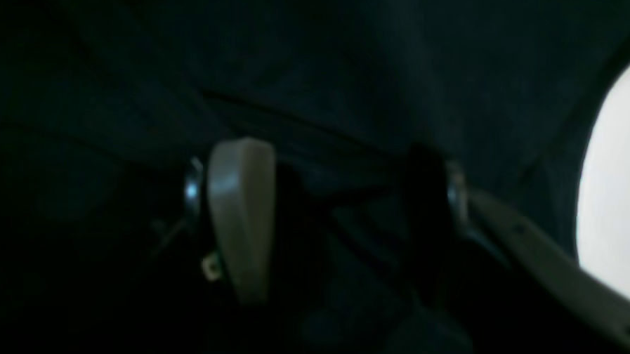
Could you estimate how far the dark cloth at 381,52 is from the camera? The camera is 11.4 cm from the dark cloth at 381,52.
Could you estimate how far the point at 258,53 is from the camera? The camera is 11.4 cm from the point at 258,53.
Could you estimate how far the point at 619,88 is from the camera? The camera is 14.8 cm from the point at 619,88.
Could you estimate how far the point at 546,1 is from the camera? The camera is 12.7 cm from the point at 546,1.
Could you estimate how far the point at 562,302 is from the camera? The camera is 5.7 cm from the point at 562,302.
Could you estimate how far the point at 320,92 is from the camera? The camera is 11.4 cm from the point at 320,92.
